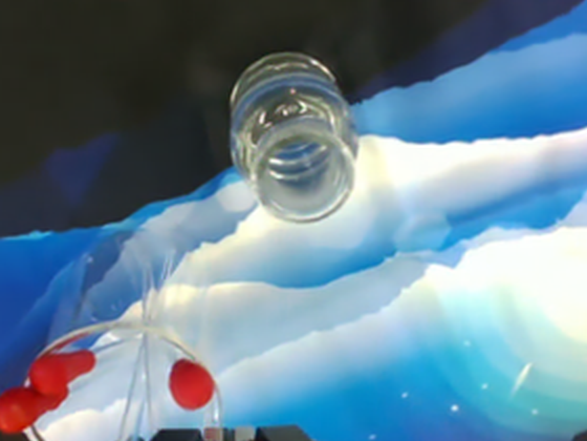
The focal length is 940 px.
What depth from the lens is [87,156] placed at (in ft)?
1.276

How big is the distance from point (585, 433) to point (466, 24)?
21.6 centimetres

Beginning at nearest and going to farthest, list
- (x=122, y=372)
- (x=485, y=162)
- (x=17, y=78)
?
(x=17, y=78) → (x=485, y=162) → (x=122, y=372)

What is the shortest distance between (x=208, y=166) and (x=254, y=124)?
0.066 metres

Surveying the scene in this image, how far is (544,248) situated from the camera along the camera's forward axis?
1.389 ft

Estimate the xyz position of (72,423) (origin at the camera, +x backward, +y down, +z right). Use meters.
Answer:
(-0.447, 0.096, -0.105)

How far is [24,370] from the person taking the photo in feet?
1.423

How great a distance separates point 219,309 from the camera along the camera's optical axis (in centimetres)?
42.7

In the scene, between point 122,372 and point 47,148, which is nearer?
point 47,148

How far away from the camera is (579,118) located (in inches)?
15.65

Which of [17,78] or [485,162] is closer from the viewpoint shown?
[17,78]

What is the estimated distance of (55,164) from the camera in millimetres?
390

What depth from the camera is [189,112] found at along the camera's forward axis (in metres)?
0.383

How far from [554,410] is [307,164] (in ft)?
0.698

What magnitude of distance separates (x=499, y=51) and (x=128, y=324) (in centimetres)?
19.7

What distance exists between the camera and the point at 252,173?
32.2 cm

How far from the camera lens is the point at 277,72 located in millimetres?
356

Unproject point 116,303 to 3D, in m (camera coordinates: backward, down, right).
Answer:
(-0.421, 0.037, -0.079)

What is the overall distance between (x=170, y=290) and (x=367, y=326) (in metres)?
0.092

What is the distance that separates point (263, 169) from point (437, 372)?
17.3 centimetres

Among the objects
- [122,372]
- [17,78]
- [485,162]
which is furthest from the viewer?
[122,372]

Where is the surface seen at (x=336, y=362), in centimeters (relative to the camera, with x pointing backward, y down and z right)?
(-44.3, 6.6, 2.0)
